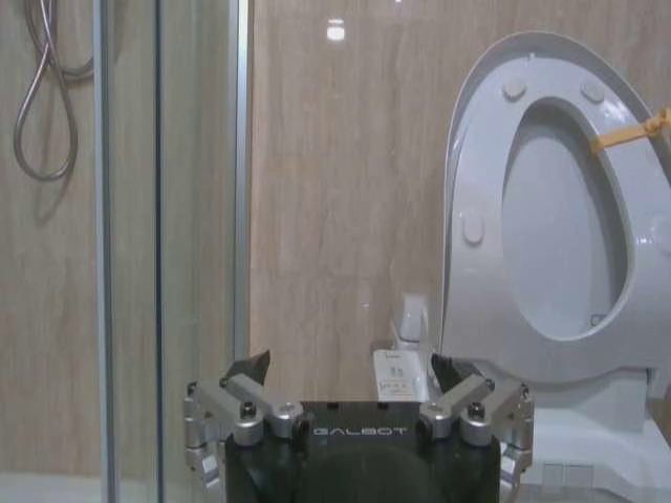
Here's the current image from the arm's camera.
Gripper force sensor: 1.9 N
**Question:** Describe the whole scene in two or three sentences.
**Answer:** A robot gripper labelled GALBOT reaches into a bathroom with beige, marbled walls. On the right is a white toilet with its seat raised and an orange-yellow strap-like piece attached to the seat. On the left, a glass shower partition with metal edges stands in front of a hanging shower hose.

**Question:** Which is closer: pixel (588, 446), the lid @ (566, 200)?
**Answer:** pixel (588, 446)

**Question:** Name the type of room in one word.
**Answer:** Bathroom

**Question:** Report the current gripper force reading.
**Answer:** 1.9 N

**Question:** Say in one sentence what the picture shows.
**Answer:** The picture shows a robot gripper in a bathroom, with a white toilet with a raised seat on the right and a glass shower enclosure on the left.

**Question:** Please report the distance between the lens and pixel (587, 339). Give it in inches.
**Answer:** 20.8

